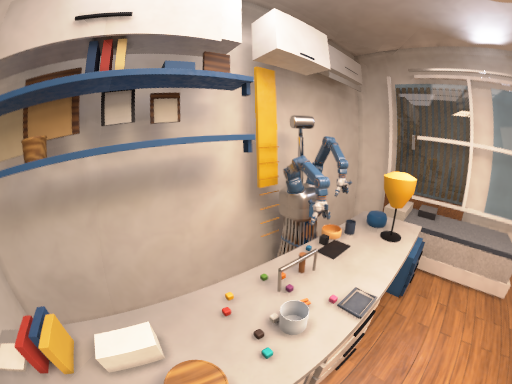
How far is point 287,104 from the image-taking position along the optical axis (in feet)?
6.624

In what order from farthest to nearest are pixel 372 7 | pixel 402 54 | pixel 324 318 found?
pixel 402 54, pixel 372 7, pixel 324 318

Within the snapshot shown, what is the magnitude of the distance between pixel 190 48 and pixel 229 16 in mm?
322

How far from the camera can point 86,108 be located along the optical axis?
3.212 feet

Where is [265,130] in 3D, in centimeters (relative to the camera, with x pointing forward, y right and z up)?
(160.5, 7.8, 50.3)

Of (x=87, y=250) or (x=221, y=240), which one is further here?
(x=221, y=240)

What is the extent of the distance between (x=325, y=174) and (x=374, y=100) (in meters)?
1.577

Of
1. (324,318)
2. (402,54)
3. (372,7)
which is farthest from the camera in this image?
(402,54)

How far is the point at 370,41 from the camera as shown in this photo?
2041mm

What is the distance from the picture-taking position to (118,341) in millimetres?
448

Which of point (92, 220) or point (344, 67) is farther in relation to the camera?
point (344, 67)

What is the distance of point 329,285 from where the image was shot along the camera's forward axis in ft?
2.973

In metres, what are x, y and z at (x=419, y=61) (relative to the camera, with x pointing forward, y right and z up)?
(1.831, 2.394, 1.911)

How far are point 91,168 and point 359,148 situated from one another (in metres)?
3.596

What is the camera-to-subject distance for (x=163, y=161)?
141.9cm

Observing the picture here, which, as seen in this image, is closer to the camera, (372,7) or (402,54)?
(372,7)

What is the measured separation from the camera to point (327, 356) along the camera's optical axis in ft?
1.742

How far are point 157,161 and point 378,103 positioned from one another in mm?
3193

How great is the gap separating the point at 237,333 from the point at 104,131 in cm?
146.5

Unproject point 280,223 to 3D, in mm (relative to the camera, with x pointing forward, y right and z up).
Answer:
(2290, 280, -361)

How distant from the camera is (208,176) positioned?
166.9 centimetres

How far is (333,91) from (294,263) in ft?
8.222

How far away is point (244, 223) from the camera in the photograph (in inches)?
78.21
